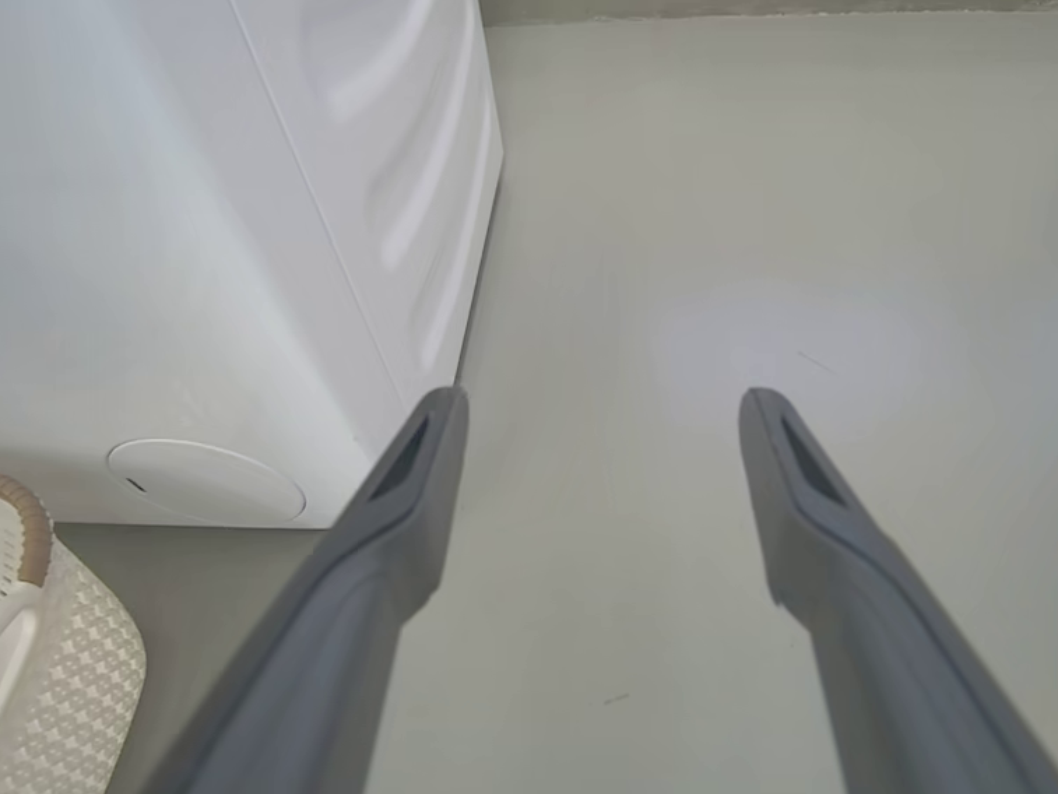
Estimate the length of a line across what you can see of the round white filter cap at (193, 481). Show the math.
Actual size ≈ 10.5 cm
Endpoints: (107, 460), (302, 509)
Size in pixels = sqrt((302 - 107)^2 + (509 - 460)^2) = 201 px
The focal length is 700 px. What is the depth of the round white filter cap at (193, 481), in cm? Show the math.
Depth = focal length * actual size / size in pixels = 700 * 10.5 / 201 = 36.6 cm
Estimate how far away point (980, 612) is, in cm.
38.8
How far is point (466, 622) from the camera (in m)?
0.402
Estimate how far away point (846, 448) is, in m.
0.467
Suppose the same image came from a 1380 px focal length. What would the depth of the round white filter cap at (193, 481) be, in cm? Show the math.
Depth = focal length * actual size / size in pixels = 1380 * 10.5 / 201 = 72.1 cm
